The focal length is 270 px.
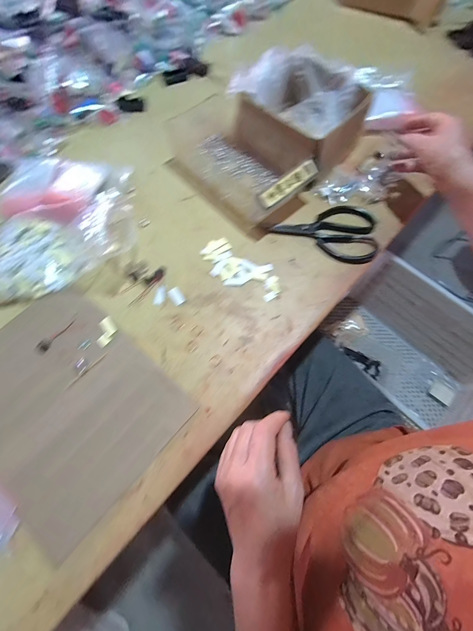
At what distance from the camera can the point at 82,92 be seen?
548 mm

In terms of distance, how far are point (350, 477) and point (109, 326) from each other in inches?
14.33

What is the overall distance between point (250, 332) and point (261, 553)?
228 mm

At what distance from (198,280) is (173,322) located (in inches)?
2.97

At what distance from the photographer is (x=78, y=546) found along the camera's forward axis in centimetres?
28.1

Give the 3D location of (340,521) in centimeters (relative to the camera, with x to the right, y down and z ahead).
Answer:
(11.0, 21.9, 28.9)

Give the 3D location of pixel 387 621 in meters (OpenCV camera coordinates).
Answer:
(0.110, 0.222, 0.197)

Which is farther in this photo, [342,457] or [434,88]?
[434,88]

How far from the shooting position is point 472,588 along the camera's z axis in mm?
178

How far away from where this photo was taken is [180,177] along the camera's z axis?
1.618 ft

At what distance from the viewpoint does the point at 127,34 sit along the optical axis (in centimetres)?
59.7

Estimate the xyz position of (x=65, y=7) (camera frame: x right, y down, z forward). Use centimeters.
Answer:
(-37.0, -66.6, 58.7)

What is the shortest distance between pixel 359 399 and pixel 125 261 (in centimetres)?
47.5

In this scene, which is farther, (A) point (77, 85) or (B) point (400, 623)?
(A) point (77, 85)

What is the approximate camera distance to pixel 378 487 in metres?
0.292

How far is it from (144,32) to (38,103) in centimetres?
29.8

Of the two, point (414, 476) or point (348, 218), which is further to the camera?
point (348, 218)

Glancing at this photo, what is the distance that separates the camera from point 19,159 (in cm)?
50.1

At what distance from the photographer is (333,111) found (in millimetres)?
497

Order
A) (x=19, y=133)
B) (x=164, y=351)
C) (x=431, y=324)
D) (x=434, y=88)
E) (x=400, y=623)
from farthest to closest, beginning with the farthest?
(x=431, y=324) > (x=434, y=88) > (x=19, y=133) > (x=164, y=351) > (x=400, y=623)

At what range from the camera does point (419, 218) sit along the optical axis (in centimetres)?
118.7

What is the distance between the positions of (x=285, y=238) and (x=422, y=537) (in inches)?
14.92

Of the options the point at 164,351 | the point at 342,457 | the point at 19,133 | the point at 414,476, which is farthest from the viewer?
the point at 19,133
